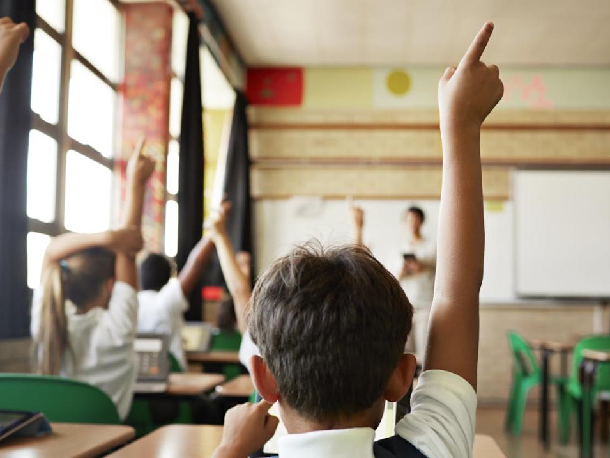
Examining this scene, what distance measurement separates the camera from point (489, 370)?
23.6 feet

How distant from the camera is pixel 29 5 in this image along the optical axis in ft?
9.86

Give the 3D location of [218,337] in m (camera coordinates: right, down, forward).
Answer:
(-0.59, 0.73, 4.73)

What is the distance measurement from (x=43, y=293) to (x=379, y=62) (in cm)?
576

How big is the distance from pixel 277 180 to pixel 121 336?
533cm

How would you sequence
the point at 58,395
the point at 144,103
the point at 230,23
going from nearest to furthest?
the point at 58,395 → the point at 144,103 → the point at 230,23

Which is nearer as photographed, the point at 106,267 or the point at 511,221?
the point at 106,267

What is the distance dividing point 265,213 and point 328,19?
2244mm

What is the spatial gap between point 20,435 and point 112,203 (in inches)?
149

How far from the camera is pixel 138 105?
5218mm

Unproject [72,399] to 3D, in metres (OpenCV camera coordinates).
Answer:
(-0.60, 0.44, 1.80)

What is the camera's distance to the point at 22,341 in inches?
131

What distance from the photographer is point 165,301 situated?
3612 millimetres

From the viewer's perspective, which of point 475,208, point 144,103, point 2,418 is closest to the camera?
point 475,208

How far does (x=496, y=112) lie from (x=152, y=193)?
3916 mm

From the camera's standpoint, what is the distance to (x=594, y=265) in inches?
283

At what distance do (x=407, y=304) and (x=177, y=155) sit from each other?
5.57 m

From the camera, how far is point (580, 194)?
286 inches

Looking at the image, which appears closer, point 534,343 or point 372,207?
point 534,343

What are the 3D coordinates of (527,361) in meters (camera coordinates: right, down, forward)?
(2.29, 1.36, 7.15)

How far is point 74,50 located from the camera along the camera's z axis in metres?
4.41

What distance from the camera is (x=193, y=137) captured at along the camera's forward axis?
540 centimetres

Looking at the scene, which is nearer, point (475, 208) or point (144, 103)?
point (475, 208)
